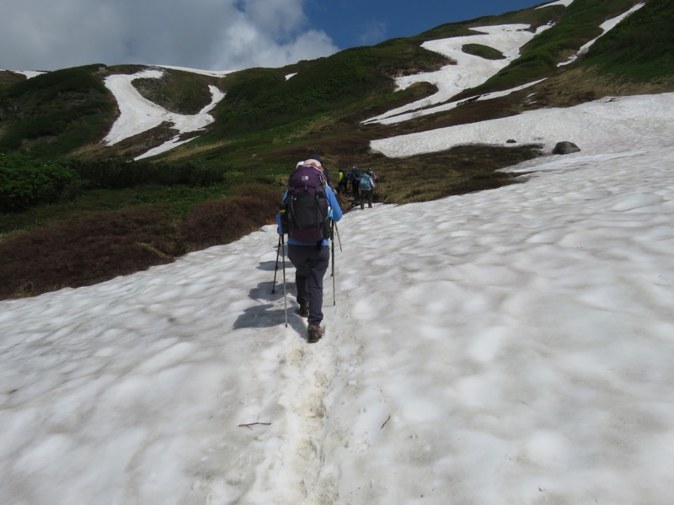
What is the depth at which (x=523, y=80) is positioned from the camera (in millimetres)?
61438

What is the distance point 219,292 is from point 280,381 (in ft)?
12.9

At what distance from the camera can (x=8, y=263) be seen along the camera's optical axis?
11562 mm

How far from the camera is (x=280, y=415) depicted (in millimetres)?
4098

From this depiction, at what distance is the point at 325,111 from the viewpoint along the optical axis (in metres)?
72.3

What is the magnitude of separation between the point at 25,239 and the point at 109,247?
280 cm

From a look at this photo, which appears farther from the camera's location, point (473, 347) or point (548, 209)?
point (548, 209)

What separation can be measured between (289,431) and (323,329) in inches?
81.6

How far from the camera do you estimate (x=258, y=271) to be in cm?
924

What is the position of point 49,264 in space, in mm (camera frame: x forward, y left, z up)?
(11648, 9066, -385)

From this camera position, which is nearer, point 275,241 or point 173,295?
point 173,295

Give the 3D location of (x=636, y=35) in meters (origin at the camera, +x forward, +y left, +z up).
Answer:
(49.19, -39.85, 28.87)

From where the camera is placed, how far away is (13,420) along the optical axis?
14.9ft

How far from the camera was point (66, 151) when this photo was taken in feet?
233

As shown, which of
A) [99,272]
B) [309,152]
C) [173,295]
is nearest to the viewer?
[173,295]

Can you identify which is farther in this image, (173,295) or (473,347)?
(173,295)

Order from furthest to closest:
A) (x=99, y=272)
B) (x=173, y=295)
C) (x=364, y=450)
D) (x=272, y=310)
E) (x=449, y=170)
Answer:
(x=449, y=170) > (x=99, y=272) > (x=173, y=295) > (x=272, y=310) > (x=364, y=450)

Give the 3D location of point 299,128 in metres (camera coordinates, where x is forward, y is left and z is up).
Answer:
(60.41, 6.13, 20.31)

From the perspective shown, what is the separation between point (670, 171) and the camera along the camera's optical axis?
10797mm

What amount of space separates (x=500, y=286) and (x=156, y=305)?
22.1 ft

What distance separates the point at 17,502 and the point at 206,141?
69.5m

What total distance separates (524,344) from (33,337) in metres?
9.01

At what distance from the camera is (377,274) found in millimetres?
7379
